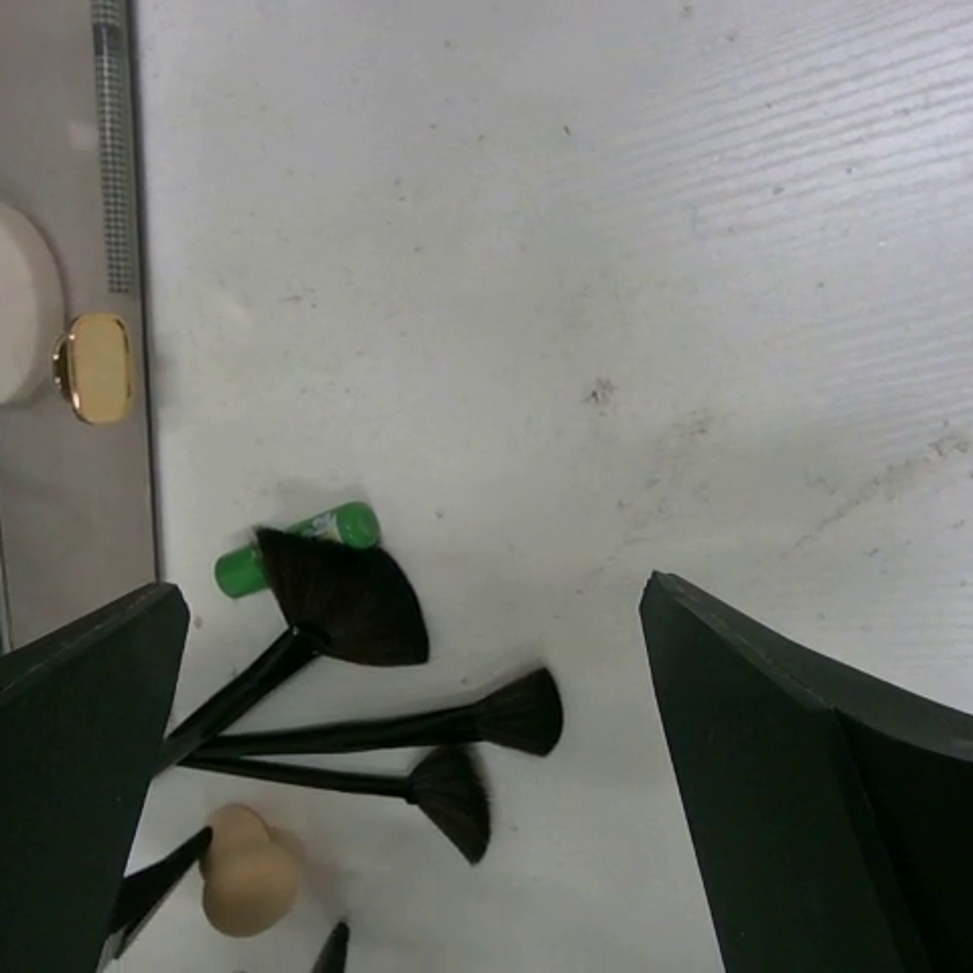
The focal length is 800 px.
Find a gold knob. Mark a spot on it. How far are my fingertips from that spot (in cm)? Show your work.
Where the fingertips would meet: at (411, 596), depth ~ 14.9 cm
Gold knob: at (98, 365), depth ~ 28.1 cm
Forward = object depth - fingertip depth = 28.1 - 14.9 = 13.2 cm
Right of the fingertips ~ -11.5 cm
Down from the fingertips ~ -6.4 cm
Total distance = sqrt(forward**2 + right**2 + down**2) = sqrt(13.2**2 + (-11.5)**2 + (-6.4)**2) = 18.6 cm
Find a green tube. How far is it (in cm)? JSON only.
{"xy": [357, 526], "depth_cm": 28.7}
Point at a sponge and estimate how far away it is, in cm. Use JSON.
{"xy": [248, 874], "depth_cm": 33.0}
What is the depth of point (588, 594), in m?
0.269
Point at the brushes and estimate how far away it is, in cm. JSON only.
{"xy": [378, 732], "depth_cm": 30.9}
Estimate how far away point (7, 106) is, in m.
0.327
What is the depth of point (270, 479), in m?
0.313
